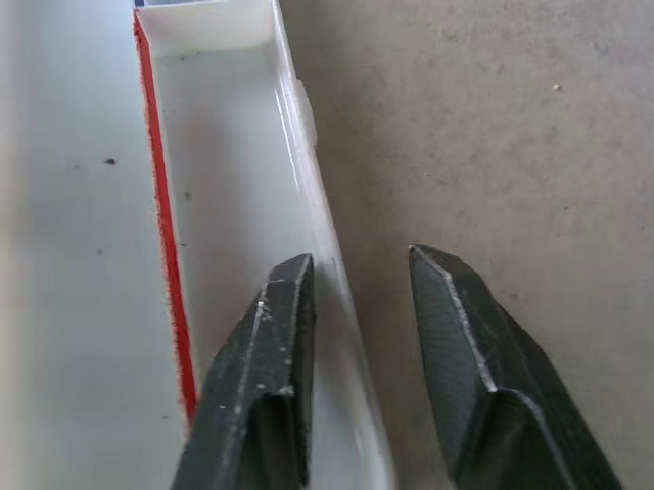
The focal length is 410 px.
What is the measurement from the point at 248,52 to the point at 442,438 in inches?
4.94

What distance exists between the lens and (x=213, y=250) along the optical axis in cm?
10.9

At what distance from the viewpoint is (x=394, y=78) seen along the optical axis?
12.8 cm

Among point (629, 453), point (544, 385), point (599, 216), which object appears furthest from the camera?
point (599, 216)

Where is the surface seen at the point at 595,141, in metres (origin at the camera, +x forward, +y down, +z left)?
(0.123, -0.032, -0.083)

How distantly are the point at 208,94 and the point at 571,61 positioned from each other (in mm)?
120

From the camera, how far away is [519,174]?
0.389ft

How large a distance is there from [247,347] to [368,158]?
69mm

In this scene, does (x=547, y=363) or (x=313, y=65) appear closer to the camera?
(x=547, y=363)

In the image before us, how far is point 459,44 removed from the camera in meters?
0.135

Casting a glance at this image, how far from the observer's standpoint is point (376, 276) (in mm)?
103

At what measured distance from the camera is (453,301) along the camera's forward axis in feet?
0.254

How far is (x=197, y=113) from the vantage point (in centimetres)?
12.3

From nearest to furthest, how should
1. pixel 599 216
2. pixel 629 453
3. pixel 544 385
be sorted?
pixel 544 385
pixel 629 453
pixel 599 216

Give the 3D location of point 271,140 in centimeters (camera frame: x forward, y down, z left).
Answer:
(12.5, -3.3, 1.7)

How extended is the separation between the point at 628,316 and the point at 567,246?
0.023 meters

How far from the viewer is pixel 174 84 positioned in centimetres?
12.5

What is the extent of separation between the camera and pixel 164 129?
0.120 meters

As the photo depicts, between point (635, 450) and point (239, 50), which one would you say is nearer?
point (635, 450)

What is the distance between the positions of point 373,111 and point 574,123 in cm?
6.4

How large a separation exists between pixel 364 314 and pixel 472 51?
0.098 meters

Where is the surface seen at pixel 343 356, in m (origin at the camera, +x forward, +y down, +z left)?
(0.105, 0.029, -0.004)

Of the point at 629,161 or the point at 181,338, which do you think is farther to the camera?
the point at 629,161
